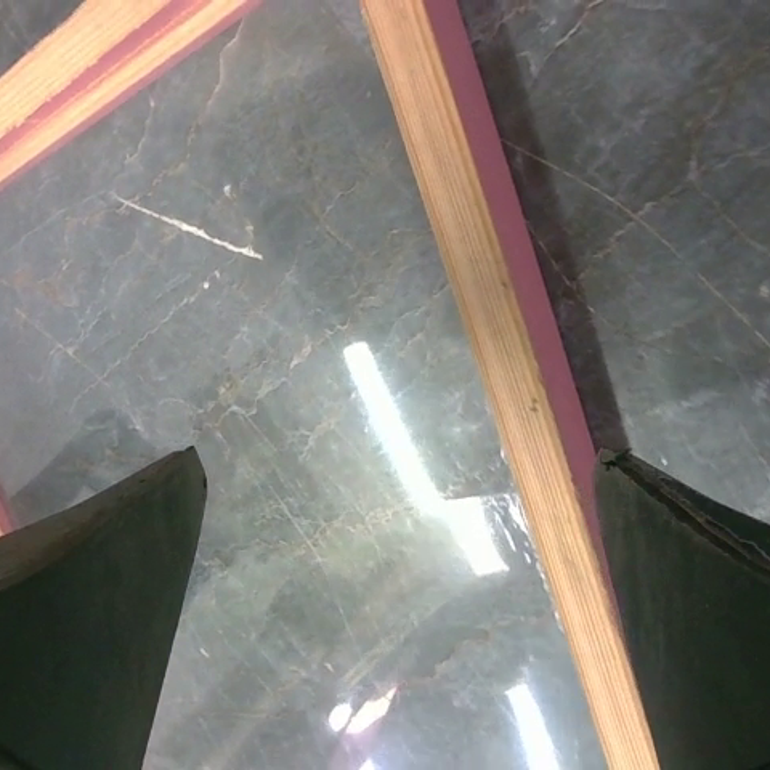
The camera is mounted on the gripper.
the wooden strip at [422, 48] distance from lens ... 6 inches
